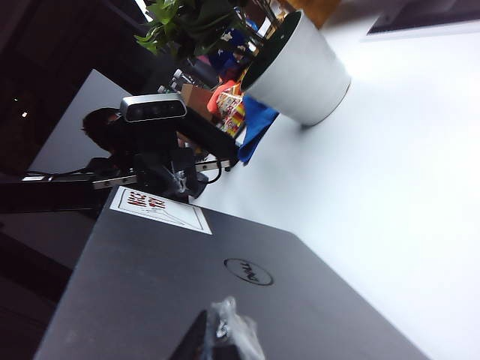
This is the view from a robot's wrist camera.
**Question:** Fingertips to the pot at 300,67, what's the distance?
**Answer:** 41.7 cm.

